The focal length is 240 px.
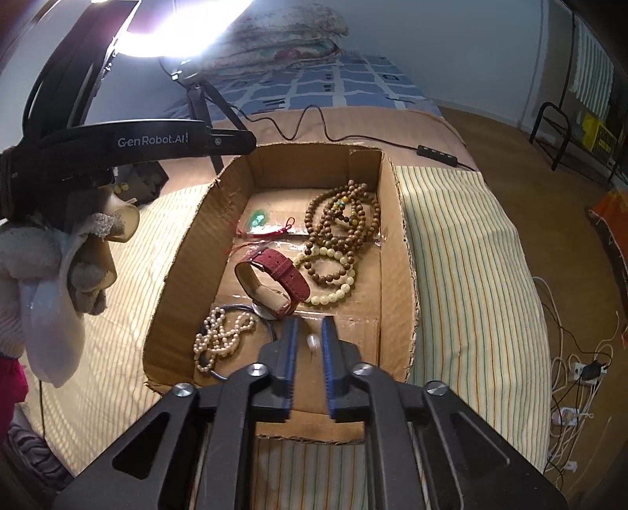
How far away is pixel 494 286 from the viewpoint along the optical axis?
0.630ft

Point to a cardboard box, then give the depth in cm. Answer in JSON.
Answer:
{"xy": [392, 219], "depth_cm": 19.6}

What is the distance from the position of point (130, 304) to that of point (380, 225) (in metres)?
0.295

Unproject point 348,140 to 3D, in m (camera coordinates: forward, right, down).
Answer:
(0.357, 0.065, -0.197)

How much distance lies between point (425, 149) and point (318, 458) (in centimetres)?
40.9

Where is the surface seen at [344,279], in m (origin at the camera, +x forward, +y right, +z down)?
(0.213, 0.031, 0.016)

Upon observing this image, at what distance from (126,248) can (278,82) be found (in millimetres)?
735

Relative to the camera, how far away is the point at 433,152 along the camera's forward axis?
0.313 m

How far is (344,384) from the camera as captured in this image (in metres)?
0.072

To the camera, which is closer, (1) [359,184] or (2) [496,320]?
(2) [496,320]

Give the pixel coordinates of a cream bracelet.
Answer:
(333, 282)

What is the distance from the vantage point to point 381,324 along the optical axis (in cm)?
18.5

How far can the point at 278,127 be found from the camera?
16.11 inches

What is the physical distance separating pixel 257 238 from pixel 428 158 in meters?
0.284

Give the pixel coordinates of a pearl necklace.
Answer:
(220, 341)

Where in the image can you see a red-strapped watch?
[275,280]

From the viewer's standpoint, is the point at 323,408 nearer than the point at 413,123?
Yes

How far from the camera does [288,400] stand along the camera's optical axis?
0.068 m

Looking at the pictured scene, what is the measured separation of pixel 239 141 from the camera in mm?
146

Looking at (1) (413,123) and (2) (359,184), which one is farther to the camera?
(1) (413,123)

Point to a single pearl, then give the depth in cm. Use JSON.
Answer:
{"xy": [313, 341], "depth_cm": 18.4}

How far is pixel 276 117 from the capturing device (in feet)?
1.442
